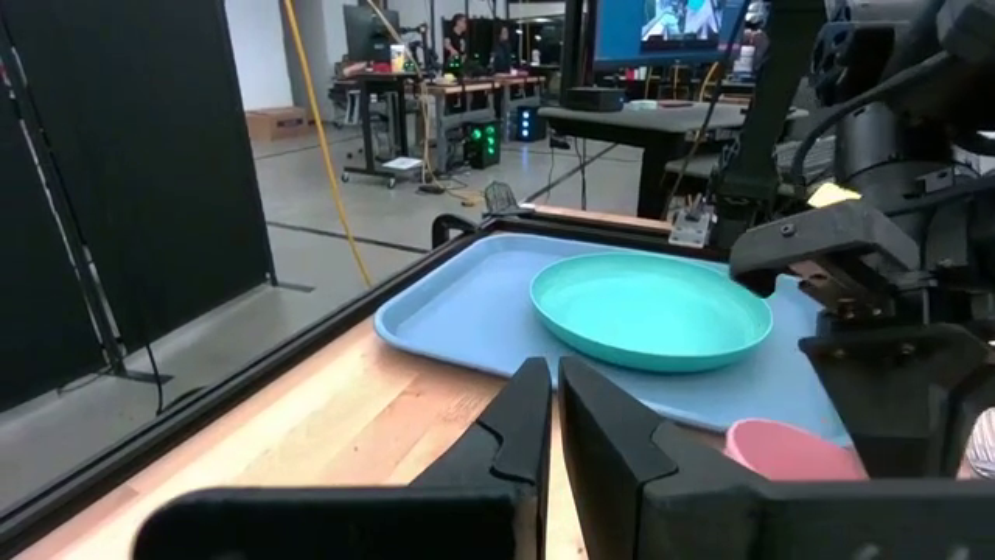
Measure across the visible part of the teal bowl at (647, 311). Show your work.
True span ≈ 24.1 cm
Opposite edges: (533, 294), (769, 331)
Apparent span = √((769 − 533)² + (331 − 294)²) = 239 px
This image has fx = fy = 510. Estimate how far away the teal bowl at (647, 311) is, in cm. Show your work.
Depth = focal length × true span ÷ apparent span = 510 × 24.1 ÷ 239 = 51.4 cm
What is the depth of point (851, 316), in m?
0.206
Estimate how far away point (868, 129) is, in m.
0.244
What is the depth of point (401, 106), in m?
4.362
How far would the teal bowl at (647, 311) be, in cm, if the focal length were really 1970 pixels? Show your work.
Depth = focal length × true span ÷ apparent span = 1970 × 24.1 ÷ 239 = 198.6 cm
